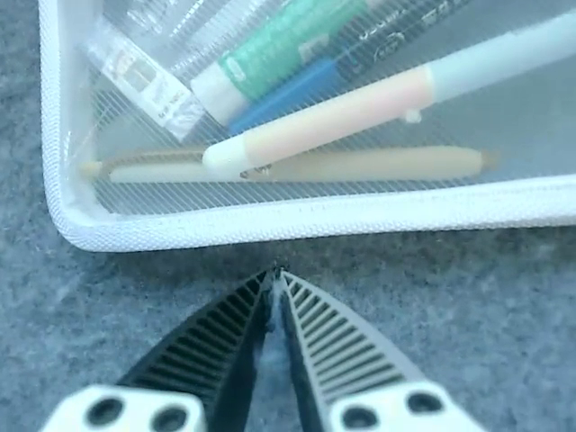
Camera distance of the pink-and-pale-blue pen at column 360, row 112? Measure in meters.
That's 0.128 m.
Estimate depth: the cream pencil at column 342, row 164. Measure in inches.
Around 5.3 in.
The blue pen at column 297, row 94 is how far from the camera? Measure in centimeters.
Depth: 14.1 cm.
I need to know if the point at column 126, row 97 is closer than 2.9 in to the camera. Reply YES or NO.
NO
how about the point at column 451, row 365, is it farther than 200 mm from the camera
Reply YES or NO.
NO
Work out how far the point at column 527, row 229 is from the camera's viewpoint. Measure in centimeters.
That's 12.2 cm.
